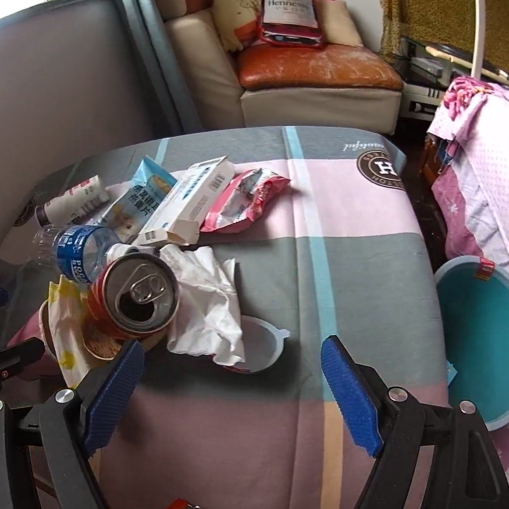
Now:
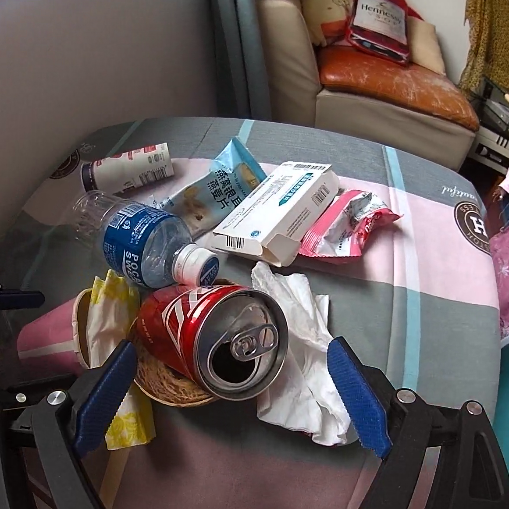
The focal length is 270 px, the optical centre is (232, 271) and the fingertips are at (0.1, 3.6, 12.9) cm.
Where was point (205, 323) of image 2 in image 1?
[108, 282]
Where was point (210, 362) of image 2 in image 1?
[119, 308]
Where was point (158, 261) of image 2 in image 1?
[96, 262]
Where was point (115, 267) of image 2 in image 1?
[69, 276]
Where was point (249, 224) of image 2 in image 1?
[162, 219]
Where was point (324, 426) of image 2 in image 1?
[225, 351]
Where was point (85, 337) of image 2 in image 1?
[50, 328]
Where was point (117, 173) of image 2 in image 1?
[63, 208]
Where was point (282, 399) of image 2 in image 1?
[186, 334]
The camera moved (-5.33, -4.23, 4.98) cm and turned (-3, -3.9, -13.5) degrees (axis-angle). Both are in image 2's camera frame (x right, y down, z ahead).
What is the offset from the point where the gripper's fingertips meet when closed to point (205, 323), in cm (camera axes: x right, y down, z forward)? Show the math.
Same point in image 1: (108, 282)
Lens distortion: small
With the camera's turn undone = (108, 282) rotated by (3, 3.9, 13.5) degrees = (132, 242)
Parallax in y = 242 - 323 = -81 px
Pixels from centre = 242 - 271 = -29 px
Depth = (focal length * move down - pixels from centre * move ahead) / parallax = (270 * (-4.23) - (-29) * 4.98) / (-81) = (-1142.1 - (-144.42)) / (-81) = -997.68 / (-81) = 12.3 cm
Right of the camera = (x - centre x) * depth / focal length = (205 - 232) * 12.3 / 270 = -1.2 cm
Down from the camera = (y - centre y) * depth / focal length = (323 - 271) * 12.3 / 270 = 2.4 cm
Offset = (right, down, depth) - fingertips = (-1.2, 2.4, 12.3) - (0.1, 3.6, 12.9) = (-1.3, -1.2, -0.6) cm
If I closed now, would that point be between the fingertips? maybe
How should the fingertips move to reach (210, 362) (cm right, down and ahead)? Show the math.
Same point in image 1: (119, 308)
Lens distortion: small
With the camera's turn undone = (119, 308) rotated by (3, 3.9, 13.5) degrees = (137, 269)
Parallax in y = 269 - 362 = -93 px
Pixels from centre = 269 - 271 = -2 px
Depth = (focal length * move down - pixels from centre * move ahead) / parallax = (270 * (-4.23) - (-2) * 4.98) / (-93) = (-1142.1 - (-9.96)) / (-93) = -1132.14 / (-93) = 12.2 cm
Right of the camera ≈ -1.0 cm
Down from the camera ≈ 4.3 cm
Offset = (right, down, depth) - fingertips = (-1.0, 4.3, 12.2) - (0.1, 3.6, 12.9) = (-1.1, 0.7, -0.7) cm
If I closed now, would that point be between the fingertips? yes
